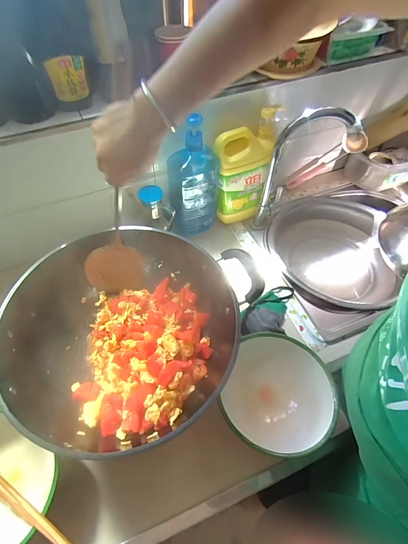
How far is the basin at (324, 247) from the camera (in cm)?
77.1
